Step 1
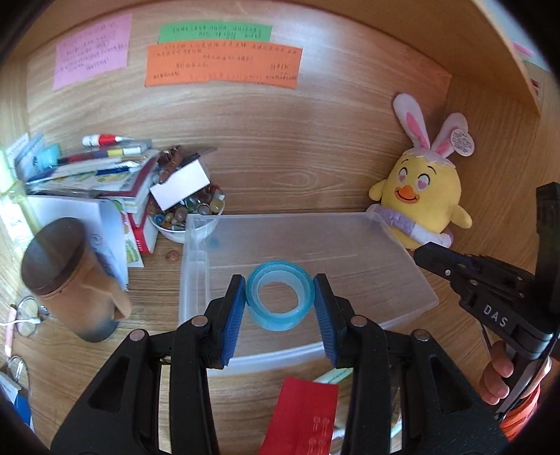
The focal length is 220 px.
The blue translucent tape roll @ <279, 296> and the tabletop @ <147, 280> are seventeen centimetres apart.
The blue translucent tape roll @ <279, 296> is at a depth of twenty-five centimetres.
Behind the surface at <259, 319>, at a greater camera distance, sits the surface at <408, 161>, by twenty centimetres.
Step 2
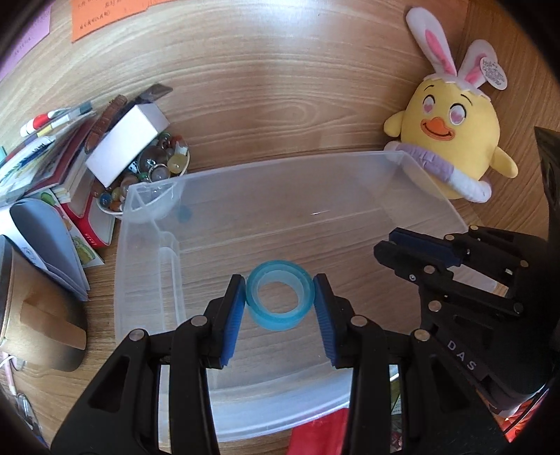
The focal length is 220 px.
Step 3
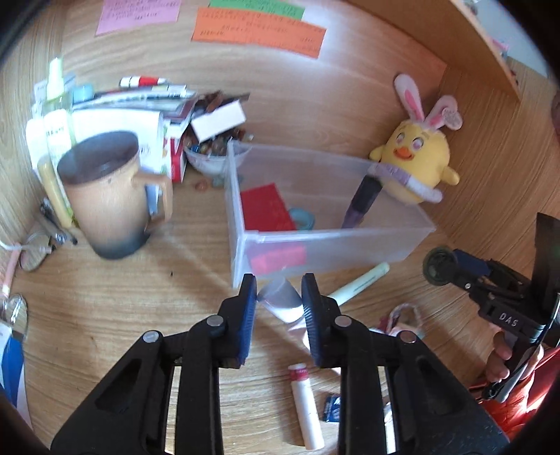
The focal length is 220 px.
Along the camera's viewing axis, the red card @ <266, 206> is twenty-seven centimetres out.
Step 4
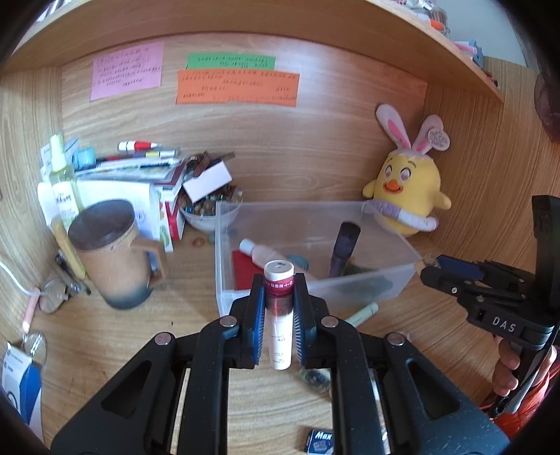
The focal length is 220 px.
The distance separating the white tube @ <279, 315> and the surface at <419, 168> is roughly thirty-eight centimetres.
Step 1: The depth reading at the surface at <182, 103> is twenty-three centimetres.
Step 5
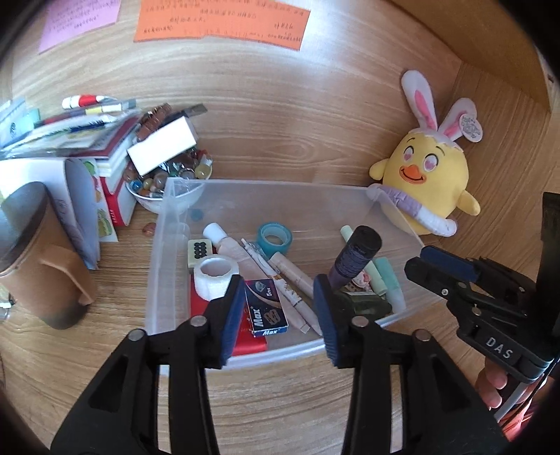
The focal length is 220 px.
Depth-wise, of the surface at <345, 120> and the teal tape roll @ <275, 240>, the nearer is the teal tape roll @ <275, 240>.
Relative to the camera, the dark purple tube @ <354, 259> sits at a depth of sixteen centimetres.
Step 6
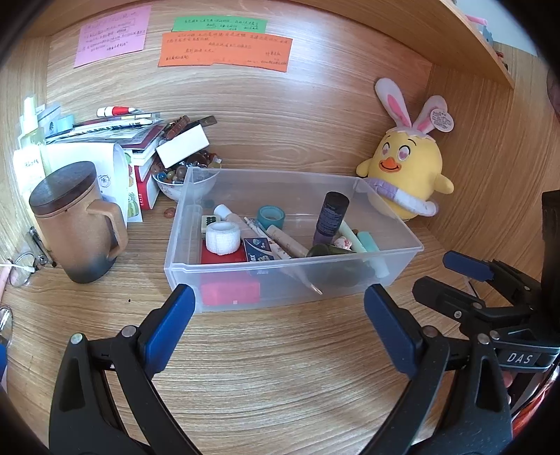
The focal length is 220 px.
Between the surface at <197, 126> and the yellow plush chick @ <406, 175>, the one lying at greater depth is the yellow plush chick @ <406, 175>.
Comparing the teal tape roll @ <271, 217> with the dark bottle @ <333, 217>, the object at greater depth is the teal tape roll.
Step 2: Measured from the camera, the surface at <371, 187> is twenty-two centimetres away.
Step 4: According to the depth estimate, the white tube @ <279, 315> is eleven centimetres from the camera.
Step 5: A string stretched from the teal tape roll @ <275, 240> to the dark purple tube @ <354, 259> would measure eleven centimetres.
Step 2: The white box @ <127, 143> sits thirteen centimetres from the camera.
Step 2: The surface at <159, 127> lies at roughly sixteen centimetres from the camera.
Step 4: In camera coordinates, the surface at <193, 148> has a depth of thirty-four centimetres.
